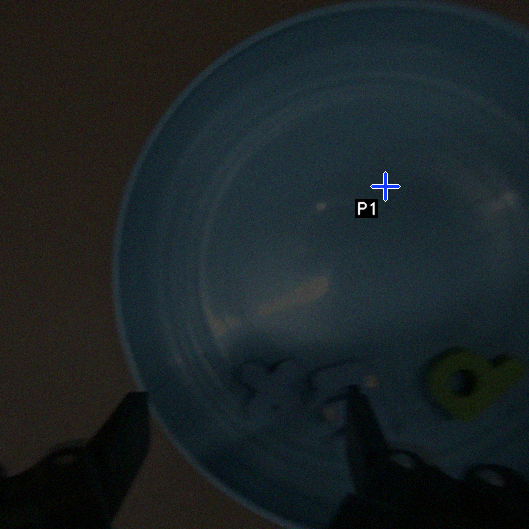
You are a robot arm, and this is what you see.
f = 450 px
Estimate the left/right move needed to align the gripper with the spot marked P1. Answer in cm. 5.6 cm to the right.
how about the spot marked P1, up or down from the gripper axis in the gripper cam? Up.
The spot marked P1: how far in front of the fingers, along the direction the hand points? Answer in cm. About 2.7 cm.
